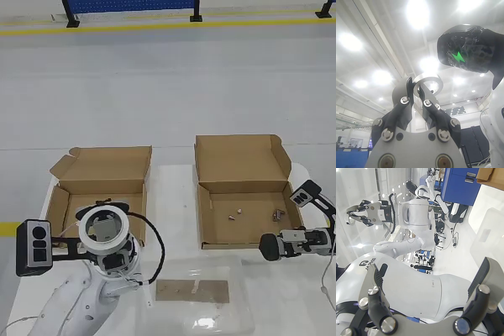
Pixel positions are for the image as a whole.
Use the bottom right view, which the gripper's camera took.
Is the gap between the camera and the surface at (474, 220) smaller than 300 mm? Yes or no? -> no
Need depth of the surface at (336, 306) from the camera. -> about 12.7 in
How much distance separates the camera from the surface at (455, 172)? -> about 44.6 in
